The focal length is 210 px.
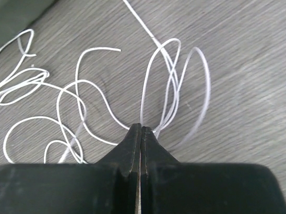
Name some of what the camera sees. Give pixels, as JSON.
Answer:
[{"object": "white cable", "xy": [142, 108]}]

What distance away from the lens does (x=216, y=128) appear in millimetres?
166

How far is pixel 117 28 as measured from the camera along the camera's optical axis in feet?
0.595

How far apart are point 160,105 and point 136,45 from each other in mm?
56

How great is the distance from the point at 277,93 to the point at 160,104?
0.090 metres

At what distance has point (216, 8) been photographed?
159 millimetres

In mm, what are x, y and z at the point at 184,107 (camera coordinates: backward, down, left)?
(-171, 0, -35)

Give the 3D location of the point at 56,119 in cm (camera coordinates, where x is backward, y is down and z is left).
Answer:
(-20.6, 1.3, 8.7)

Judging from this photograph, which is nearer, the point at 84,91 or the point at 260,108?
the point at 260,108

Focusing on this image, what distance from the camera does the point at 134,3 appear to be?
17.5 cm

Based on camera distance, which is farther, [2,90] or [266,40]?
[2,90]

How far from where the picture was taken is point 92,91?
19.3 cm

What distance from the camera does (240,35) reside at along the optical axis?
155 millimetres

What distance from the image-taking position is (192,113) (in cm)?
17.0

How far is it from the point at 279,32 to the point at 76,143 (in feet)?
0.646

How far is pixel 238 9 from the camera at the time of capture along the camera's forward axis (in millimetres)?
154

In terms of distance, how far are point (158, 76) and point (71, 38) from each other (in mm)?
93

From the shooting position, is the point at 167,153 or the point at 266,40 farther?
the point at 266,40
